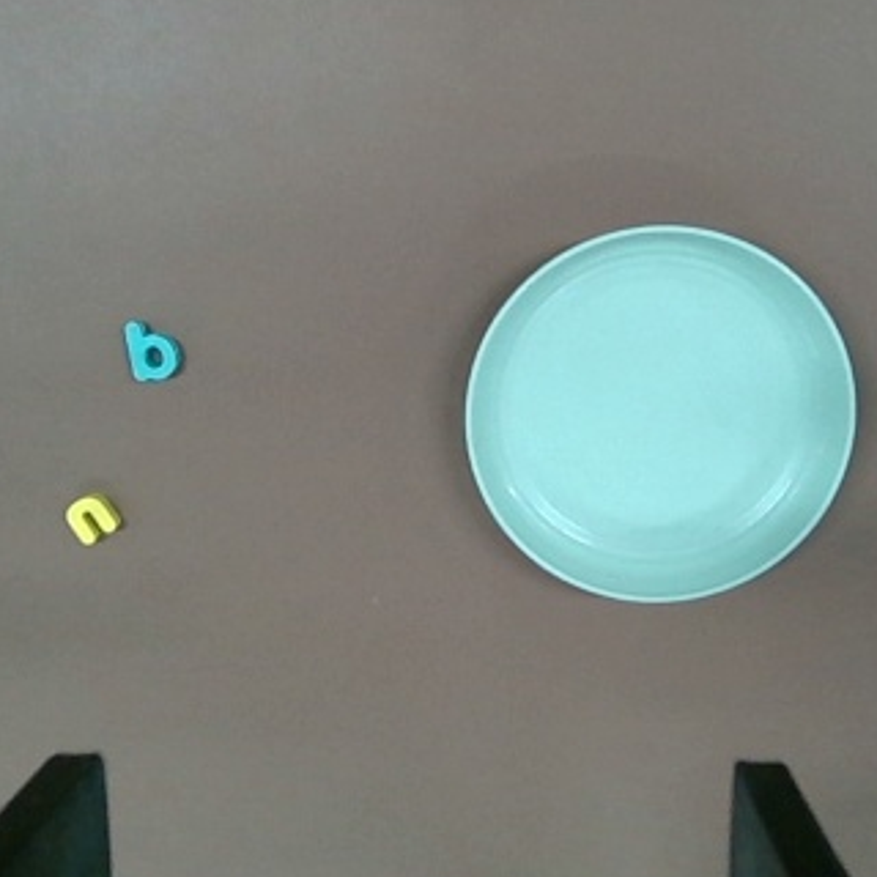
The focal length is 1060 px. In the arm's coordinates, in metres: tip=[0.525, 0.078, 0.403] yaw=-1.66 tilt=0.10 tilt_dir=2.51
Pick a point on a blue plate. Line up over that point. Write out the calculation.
Blue plate: pixel (661, 382)
Spot straight below the gripper: (510, 362)
Gap right in the image ≈ 0.078 m
Gap up in the image ≈ -0.011 m
Image right, in the arm's axes = (cos(yaw), sin(yaw)) = (cos(-1.66), sin(-1.66)) = (-0.089, -0.996)
Image up, in the arm's axes = (-sin(yaw), cos(yaw)) = (0.996, -0.089)
Move = gap right × image right + gap up × image up = 0.078 × (-0.089, -0.996) + (-0.011) × (0.996, -0.089) = (-0.018, -0.077) m
Goal = tip + move = (0.525, 0.078) + (-0.018, -0.077) = (0.507, 0.001) m
Distance to move = √((-0.018)² + (-0.077)²) = 0.079 m
Lined up before the move (within 0.02 m)? 0.079 ≥ 0.02, so no
